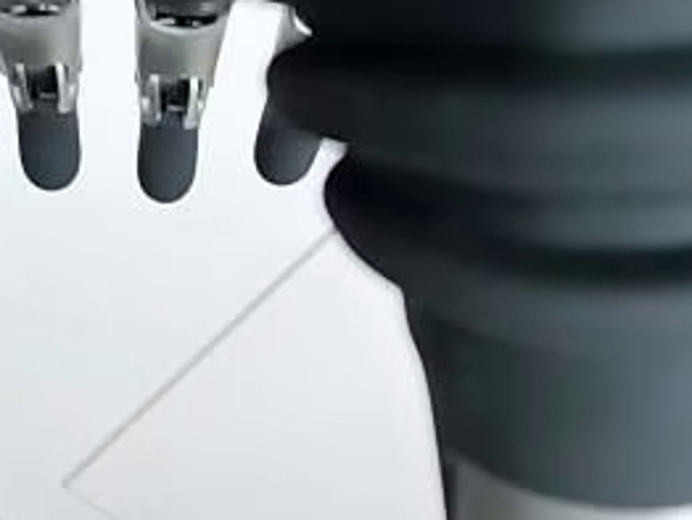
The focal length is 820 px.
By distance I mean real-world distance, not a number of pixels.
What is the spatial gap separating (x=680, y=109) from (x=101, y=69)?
1.575 ft

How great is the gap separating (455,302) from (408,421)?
574 millimetres

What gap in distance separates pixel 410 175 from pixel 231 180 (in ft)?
1.548

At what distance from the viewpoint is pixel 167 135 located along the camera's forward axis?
0.551 feet

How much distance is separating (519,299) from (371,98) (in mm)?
16

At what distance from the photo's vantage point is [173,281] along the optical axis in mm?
561

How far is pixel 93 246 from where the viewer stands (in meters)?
0.548

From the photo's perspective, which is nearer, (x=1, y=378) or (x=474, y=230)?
(x=474, y=230)

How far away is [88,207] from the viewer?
532 mm

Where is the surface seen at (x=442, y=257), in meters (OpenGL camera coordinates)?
(0.006, 0.000, -0.056)

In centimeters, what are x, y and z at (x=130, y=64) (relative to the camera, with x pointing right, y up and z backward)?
(-13.0, 11.7, -48.3)

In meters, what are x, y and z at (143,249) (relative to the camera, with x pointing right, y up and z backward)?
(-0.140, 0.007, -0.549)

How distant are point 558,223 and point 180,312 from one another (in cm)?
53.9

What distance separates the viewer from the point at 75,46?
0.510 feet

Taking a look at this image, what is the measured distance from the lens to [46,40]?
0.147 metres

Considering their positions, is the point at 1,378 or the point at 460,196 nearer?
the point at 460,196

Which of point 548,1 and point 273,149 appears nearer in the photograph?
point 548,1

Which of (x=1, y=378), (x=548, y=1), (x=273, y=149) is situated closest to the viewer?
(x=548, y=1)

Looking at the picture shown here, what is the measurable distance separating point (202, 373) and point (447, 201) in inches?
22.20

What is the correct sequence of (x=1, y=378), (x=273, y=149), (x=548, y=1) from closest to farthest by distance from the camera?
(x=548, y=1)
(x=273, y=149)
(x=1, y=378)

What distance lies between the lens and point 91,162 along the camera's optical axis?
1.690 feet

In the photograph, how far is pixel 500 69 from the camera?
50mm

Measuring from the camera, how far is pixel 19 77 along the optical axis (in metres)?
0.159
